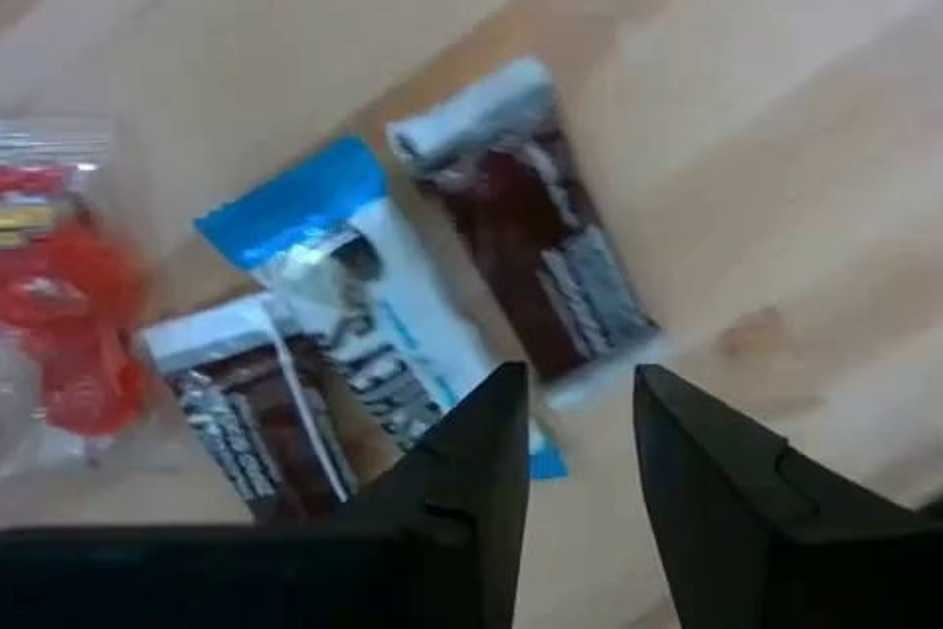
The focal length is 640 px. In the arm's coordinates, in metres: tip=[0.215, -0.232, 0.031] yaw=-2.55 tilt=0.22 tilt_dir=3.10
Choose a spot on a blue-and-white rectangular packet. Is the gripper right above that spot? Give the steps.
Blue-and-white rectangular packet: pixel (352, 303)
Where the gripper would land: (548, 306)
Error right in the image ≈ -0.039 m
Error up in the image ≈ 0.007 m
Image right, in the arm's axes = (cos(yaw), sin(yaw)) = (cos(-2.55), sin(-2.55)) = (-0.830, -0.558)
Image up, in the arm's axes = (-sin(yaw), cos(yaw)) = (0.558, -0.830)
Move = error right * image right + error up * image up = -0.039 * (-0.830, -0.558) + 0.007 * (0.558, -0.830) = (0.036, 0.016) m
Goal = tip + move = (0.215, -0.232) + (0.036, 0.016) = (0.251, -0.216) m
Length of the move = sqrt(0.036^2 + 0.016^2) = 0.039 m
Lined up (within 0.02 m)? 0.039 >= 0.02, so no
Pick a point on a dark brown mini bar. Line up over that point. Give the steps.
Dark brown mini bar: pixel (540, 256)
Where the gripper would land: (548, 306)
Error right in the image ≈ -0.002 m
Error up in the image ≈ 0.012 m
Image right, in the arm's axes = (cos(yaw), sin(yaw)) = (cos(-2.55), sin(-2.55)) = (-0.830, -0.558)
Image up, in the arm's axes = (-sin(yaw), cos(yaw)) = (0.558, -0.830)
Move = error right * image right + error up * image up = -0.002 * (-0.830, -0.558) + 0.012 * (0.558, -0.830) = (0.008, -0.009) m
Goal = tip + move = (0.215, -0.232) + (0.008, -0.009) = (0.223, -0.241) m
Length of the move = sqrt(0.008^2 + (-0.009)^2) = 0.012 m
Already lined up (within 0.02 m)? 0.012 < 0.02, so yes
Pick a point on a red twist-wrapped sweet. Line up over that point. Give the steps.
Red twist-wrapped sweet: pixel (58, 303)
Where the gripper would land: (548, 306)
Error right in the image ≈ -0.095 m
Error up in the image ≈ 0.008 m
Image right, in the arm's axes = (cos(yaw), sin(yaw)) = (cos(-2.55), sin(-2.55)) = (-0.830, -0.558)
Image up, in the arm's axes = (-sin(yaw), cos(yaw)) = (0.558, -0.830)
Move = error right * image right + error up * image up = -0.095 * (-0.830, -0.558) + 0.008 * (0.558, -0.830) = (0.083, 0.046) m
Goal = tip + move = (0.215, -0.232) + (0.083, 0.046) = (0.298, -0.186) m
Length of the move = sqrt(0.083^2 + 0.046^2) = 0.095 m
Already lined up (within 0.02 m)? 0.095 >= 0.02, so no
